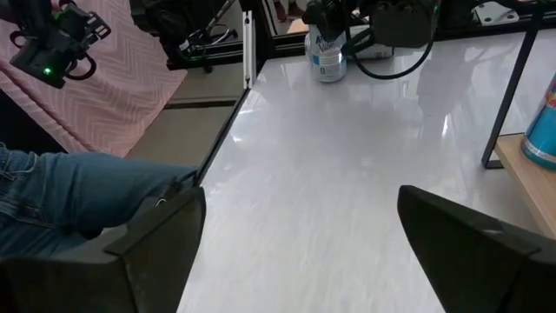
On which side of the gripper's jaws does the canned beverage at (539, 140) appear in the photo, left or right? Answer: right
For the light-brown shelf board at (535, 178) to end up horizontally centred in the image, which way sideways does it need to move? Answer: left
